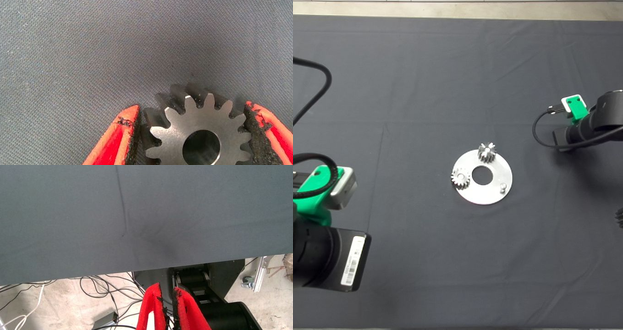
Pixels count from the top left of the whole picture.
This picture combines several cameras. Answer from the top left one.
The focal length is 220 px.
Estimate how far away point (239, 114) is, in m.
0.083
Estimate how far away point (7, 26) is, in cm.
8.5
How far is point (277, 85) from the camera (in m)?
0.114
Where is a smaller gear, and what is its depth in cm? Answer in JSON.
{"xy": [197, 147], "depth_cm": 8.8}
